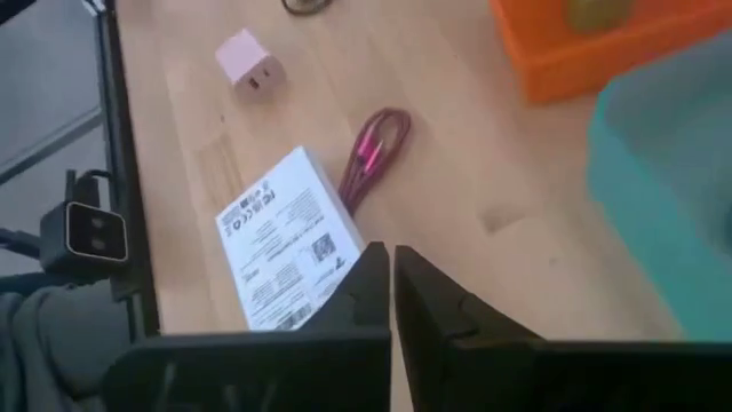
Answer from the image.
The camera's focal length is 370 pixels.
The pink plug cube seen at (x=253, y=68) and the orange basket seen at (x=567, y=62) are 0.22 meters apart.
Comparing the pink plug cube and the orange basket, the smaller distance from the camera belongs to the orange basket.
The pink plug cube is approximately 0.04 meters in width.
